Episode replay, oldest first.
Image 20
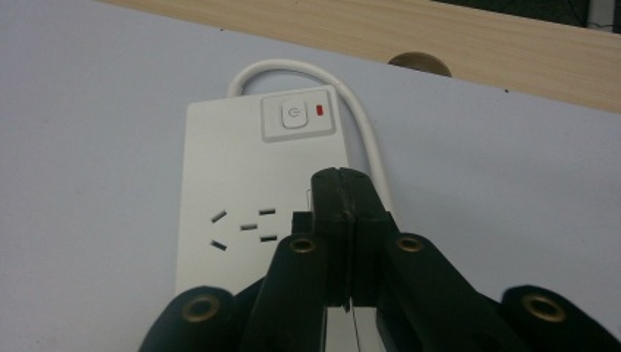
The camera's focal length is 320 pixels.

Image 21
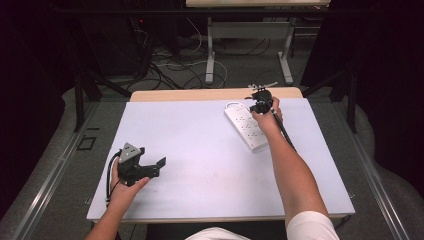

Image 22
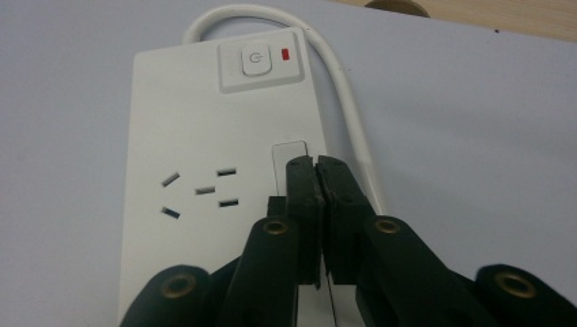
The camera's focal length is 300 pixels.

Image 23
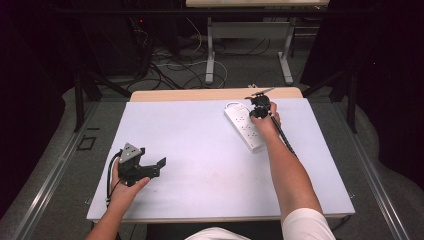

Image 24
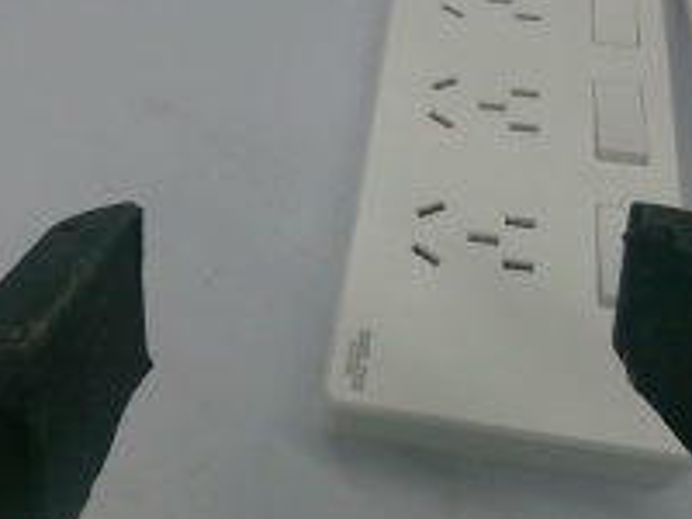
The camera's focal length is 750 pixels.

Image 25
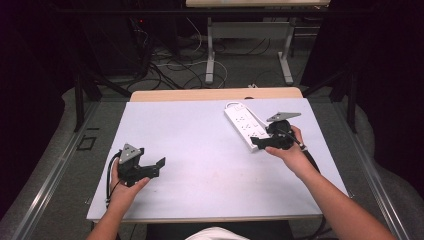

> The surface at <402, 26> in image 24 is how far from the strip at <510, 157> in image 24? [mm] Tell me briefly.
Straight line: 58 mm.
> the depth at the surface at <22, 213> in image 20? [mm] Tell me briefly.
About 185 mm.
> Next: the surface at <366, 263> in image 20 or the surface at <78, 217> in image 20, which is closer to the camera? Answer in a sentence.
The surface at <366, 263> in image 20 is nearer the lens.
